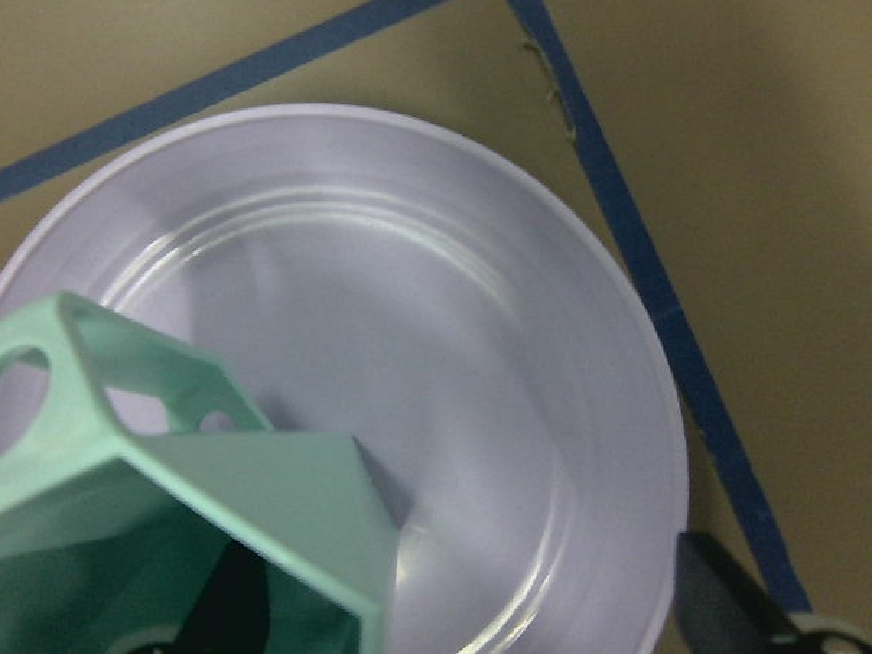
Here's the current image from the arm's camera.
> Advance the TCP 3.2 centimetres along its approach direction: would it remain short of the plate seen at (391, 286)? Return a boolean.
True
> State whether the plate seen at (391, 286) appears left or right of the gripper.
Should be left.
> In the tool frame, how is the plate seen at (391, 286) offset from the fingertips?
The gripper should go 1.9 centimetres to the left, 6.0 centimetres up and 4.5 centimetres forward.
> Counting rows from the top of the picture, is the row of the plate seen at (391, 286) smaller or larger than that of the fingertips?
The row number is smaller for the plate seen at (391, 286).
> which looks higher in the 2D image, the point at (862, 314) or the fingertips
In the 2D image, the point at (862, 314) appears higher than the fingertips.
